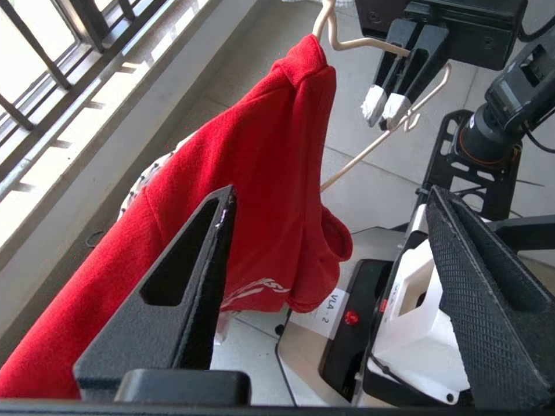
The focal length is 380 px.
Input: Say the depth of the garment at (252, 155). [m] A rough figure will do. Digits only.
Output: 0.18
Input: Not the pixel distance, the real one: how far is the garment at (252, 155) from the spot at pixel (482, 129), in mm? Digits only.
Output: 558
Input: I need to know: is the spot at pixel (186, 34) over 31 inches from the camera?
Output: Yes
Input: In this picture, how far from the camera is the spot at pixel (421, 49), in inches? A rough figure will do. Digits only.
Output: 10
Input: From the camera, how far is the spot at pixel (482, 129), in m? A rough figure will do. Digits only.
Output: 0.60
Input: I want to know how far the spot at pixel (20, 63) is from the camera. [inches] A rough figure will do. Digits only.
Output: 35
